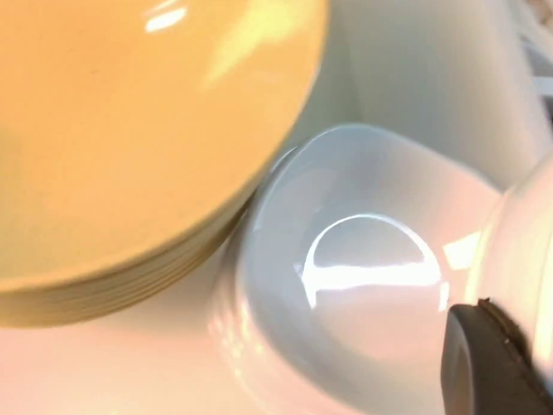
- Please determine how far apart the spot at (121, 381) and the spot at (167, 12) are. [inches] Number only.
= 7.8
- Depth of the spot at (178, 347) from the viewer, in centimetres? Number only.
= 32.0
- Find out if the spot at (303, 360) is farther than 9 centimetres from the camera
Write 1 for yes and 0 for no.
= 1
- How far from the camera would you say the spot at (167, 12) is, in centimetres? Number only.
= 25.0
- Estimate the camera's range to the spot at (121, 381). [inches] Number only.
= 12.1
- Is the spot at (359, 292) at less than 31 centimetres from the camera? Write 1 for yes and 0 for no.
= 1
